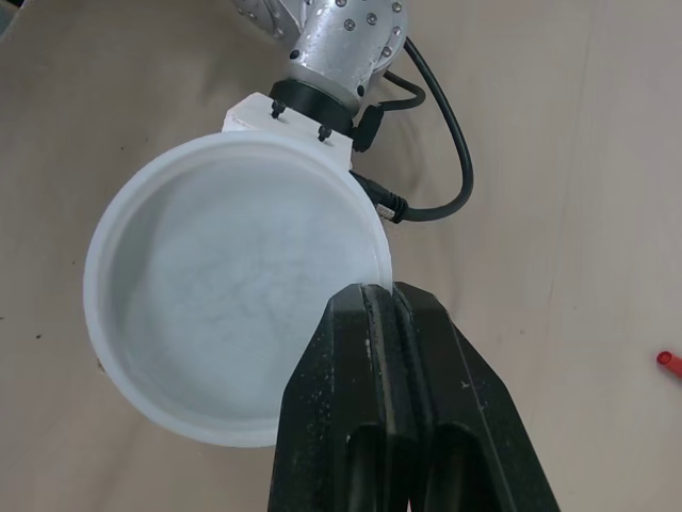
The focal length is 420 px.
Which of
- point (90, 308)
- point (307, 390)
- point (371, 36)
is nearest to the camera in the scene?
point (307, 390)

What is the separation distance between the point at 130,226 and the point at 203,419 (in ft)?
0.15

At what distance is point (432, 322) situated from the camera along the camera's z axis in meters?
0.07

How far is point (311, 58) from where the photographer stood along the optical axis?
0.20 m

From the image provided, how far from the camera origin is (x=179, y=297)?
0.10m

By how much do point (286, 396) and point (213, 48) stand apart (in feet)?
0.84

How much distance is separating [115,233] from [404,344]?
0.06 metres

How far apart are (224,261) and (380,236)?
0.128ft

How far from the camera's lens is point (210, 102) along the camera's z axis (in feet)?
0.83

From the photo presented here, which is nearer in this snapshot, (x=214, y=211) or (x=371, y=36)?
(x=214, y=211)

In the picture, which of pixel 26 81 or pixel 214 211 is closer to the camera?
pixel 214 211

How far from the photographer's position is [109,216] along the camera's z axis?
8.6 cm

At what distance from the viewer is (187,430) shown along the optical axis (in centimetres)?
8.8

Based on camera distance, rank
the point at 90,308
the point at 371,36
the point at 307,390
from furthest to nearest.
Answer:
the point at 371,36 > the point at 90,308 > the point at 307,390

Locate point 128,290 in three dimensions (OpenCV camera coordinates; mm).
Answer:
(-48, 8, 93)

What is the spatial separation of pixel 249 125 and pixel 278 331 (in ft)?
0.29

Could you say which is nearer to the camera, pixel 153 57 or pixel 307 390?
pixel 307 390

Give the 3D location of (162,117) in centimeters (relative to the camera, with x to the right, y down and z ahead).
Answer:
(-10.5, -8.1, 24.2)

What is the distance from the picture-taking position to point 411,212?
20.6cm

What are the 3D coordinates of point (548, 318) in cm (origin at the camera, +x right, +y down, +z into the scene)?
(16.0, 4.7, 31.9)

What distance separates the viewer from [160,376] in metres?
0.09

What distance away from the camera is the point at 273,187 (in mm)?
100

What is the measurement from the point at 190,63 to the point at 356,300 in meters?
0.23
